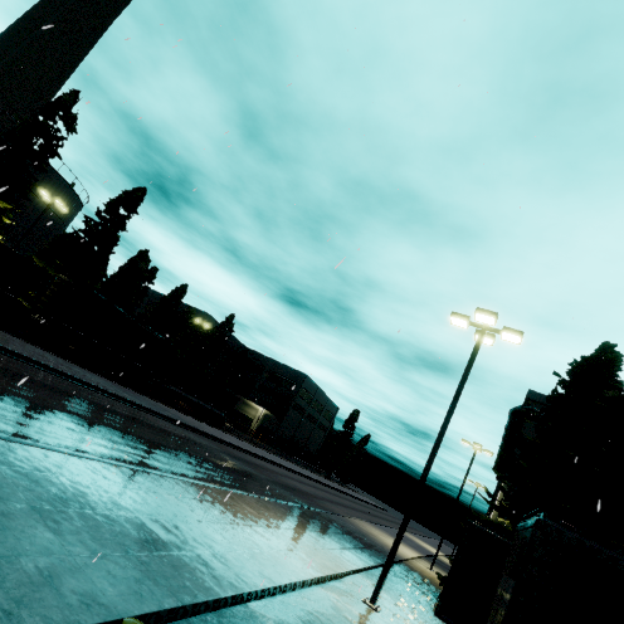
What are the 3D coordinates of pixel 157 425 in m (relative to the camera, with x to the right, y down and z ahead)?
(-9.32, 6.81, 23.49)

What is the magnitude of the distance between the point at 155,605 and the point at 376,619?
334 inches

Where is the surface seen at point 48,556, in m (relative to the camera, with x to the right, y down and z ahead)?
(-3.50, 3.23, 5.08)

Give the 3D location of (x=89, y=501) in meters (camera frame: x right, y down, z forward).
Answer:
(-4.28, 3.62, 7.42)

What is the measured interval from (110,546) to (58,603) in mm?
1959

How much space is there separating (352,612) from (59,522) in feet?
27.6

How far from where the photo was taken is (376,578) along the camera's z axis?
17.0 m

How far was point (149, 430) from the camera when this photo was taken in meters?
20.1

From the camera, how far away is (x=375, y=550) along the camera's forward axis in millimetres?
23226

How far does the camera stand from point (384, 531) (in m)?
38.3

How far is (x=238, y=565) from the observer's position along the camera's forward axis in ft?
28.8

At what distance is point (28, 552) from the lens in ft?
16.1

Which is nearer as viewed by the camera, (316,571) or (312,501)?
(316,571)

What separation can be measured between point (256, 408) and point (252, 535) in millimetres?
60566

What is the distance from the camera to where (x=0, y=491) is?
588 centimetres

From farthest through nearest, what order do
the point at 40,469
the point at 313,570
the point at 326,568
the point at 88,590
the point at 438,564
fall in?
the point at 438,564, the point at 326,568, the point at 313,570, the point at 40,469, the point at 88,590

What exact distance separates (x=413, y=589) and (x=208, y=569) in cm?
1546

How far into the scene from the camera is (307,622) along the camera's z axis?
28.1 feet

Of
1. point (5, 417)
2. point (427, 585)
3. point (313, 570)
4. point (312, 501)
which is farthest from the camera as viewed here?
point (312, 501)

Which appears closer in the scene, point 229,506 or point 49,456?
point 49,456

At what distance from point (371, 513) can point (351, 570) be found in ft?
155

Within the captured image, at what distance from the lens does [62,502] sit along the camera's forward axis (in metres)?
6.72

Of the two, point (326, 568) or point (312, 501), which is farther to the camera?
point (312, 501)
